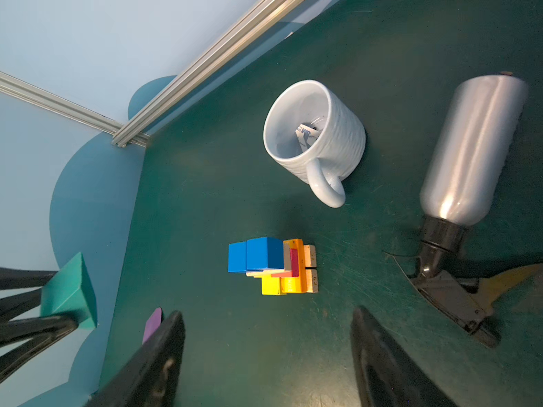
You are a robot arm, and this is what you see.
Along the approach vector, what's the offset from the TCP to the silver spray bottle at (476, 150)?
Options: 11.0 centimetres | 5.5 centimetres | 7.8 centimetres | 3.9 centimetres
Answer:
11.0 centimetres
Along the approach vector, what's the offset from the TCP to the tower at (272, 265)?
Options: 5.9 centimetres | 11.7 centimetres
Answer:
11.7 centimetres
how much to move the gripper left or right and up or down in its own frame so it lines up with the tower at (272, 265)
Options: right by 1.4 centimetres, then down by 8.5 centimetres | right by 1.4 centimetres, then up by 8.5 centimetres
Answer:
right by 1.4 centimetres, then down by 8.5 centimetres
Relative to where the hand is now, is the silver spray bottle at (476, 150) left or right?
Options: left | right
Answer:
right
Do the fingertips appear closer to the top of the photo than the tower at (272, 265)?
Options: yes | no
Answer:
no
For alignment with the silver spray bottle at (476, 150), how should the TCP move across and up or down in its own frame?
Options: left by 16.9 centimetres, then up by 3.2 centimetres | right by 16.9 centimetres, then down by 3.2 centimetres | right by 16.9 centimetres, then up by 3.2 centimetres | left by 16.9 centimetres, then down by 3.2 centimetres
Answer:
right by 16.9 centimetres, then up by 3.2 centimetres
